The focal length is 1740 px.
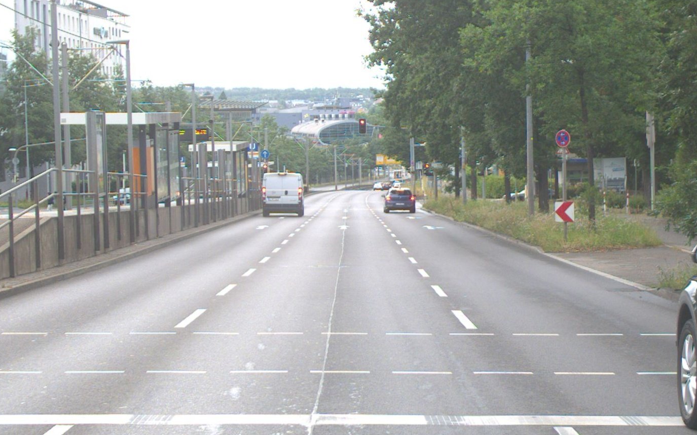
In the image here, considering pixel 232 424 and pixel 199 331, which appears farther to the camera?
pixel 199 331

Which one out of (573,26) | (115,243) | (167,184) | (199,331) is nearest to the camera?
(199,331)

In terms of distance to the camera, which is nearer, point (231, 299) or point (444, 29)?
point (231, 299)

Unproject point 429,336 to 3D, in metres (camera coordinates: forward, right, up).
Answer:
(18.66, 0.87, -1.27)

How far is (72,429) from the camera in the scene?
11.3m

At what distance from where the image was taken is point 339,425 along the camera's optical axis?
38.1 ft

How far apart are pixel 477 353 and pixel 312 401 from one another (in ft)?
14.1

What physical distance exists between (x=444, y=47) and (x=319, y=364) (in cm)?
4292

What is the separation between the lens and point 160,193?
47.2 metres

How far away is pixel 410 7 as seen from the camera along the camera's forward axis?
54.0 m

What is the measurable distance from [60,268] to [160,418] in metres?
19.5

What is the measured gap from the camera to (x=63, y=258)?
32011 mm

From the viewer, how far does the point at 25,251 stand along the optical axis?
2837 cm

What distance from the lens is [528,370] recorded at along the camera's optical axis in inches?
599

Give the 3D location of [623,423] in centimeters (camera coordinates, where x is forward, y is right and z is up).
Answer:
(1176, 186, -139)

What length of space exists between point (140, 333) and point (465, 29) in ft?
119

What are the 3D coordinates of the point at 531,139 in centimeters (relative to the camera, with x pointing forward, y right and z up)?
(5544, 584, 247)

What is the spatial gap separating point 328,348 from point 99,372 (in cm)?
305

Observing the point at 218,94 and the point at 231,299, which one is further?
the point at 218,94

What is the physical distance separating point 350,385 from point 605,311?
939cm

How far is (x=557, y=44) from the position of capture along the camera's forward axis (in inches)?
1788

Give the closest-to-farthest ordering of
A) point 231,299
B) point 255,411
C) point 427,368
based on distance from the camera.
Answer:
point 255,411, point 427,368, point 231,299

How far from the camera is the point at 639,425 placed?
11682mm
